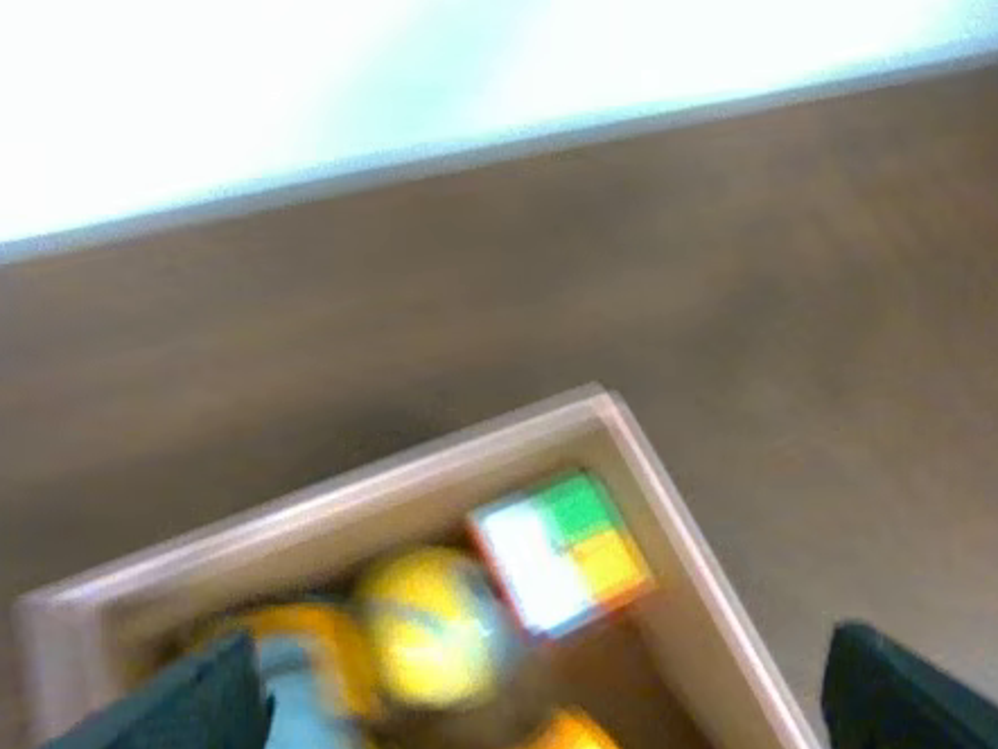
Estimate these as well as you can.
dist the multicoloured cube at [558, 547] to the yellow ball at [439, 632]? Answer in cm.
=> My estimate is 5.6 centimeters.
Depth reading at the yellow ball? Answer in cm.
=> I'd estimate 26.0 centimeters.
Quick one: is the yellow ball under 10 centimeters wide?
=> yes
